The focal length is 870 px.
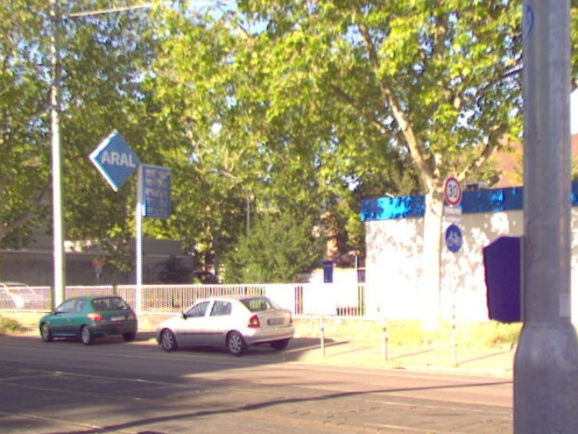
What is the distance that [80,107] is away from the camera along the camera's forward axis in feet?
109

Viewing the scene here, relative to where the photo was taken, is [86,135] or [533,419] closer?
[533,419]

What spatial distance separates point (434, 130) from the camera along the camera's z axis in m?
20.7

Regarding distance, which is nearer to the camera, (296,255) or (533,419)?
(533,419)

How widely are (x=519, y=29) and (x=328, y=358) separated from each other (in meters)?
18.3

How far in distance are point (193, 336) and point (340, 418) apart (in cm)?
1358

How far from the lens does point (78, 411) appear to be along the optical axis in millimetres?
9911

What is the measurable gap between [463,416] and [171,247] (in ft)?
166

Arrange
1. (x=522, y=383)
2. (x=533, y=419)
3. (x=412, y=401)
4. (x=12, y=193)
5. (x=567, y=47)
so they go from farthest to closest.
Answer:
(x=12, y=193), (x=522, y=383), (x=412, y=401), (x=533, y=419), (x=567, y=47)

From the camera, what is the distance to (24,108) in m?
37.6

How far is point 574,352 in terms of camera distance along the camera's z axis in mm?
18156

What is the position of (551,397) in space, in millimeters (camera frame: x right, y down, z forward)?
(3482, 2323, 11349)

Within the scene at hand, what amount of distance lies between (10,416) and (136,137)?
2409 cm

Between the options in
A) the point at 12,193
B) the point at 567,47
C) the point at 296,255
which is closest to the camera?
the point at 567,47

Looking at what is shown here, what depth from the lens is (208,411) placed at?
968 cm

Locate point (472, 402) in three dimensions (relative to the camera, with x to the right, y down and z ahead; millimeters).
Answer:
(2231, 2188, 10407)

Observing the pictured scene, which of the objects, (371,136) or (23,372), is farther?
(371,136)

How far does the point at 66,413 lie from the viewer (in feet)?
32.0

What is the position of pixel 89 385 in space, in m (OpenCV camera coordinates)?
(-2.89, 2.38, 12.66)

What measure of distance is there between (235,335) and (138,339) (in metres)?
7.29

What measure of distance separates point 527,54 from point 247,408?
853 centimetres

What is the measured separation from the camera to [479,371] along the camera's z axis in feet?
54.4

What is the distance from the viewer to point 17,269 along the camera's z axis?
4998cm
